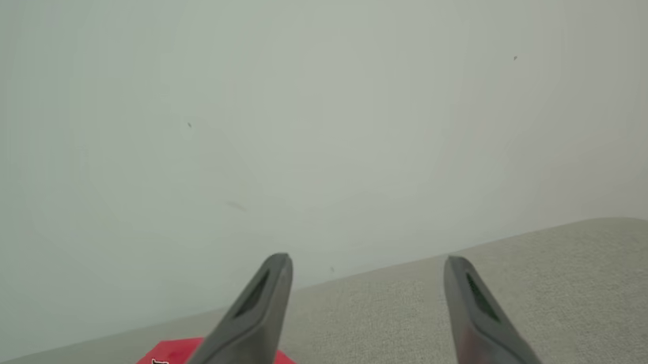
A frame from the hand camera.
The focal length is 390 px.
In the real scene, the surface at x=342, y=212 and the surface at x=335, y=197 are separated by 0.032m, point to point.
The depth of the surface at x=335, y=197 is 0.709m.
Measured point to point, the surface at x=468, y=321 and the surface at x=604, y=238 are 0.410m apart.
